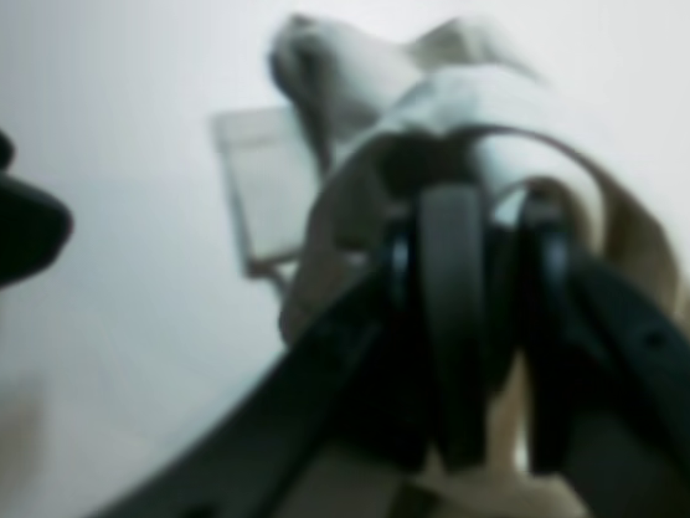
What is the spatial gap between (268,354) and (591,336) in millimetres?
244

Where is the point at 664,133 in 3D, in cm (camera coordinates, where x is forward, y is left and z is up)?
(36.9, -18.4, 7.4)

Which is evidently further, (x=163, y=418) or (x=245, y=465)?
(x=163, y=418)

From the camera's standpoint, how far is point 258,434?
0.072 metres

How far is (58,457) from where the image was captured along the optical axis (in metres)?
0.295

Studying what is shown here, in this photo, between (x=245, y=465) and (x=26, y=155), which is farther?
(x=26, y=155)

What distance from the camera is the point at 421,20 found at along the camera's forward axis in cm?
34.9

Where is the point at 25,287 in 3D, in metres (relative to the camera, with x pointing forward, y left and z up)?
(0.302, 0.122, -0.012)

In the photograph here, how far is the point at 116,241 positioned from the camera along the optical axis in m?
0.311

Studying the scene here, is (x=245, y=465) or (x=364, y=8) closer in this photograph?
(x=245, y=465)

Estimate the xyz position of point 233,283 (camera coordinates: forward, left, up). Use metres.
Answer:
(0.317, 0.046, -0.011)

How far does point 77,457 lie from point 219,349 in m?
0.066

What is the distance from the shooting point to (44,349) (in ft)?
0.986

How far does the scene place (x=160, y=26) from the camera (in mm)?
325

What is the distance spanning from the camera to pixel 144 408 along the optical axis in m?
0.304

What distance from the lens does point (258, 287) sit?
1.044ft

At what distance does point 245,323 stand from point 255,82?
0.110 meters

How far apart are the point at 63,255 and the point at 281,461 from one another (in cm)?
26.1

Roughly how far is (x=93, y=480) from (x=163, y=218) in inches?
4.31

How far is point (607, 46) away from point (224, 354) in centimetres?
26.3

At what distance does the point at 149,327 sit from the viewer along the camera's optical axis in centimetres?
30.8
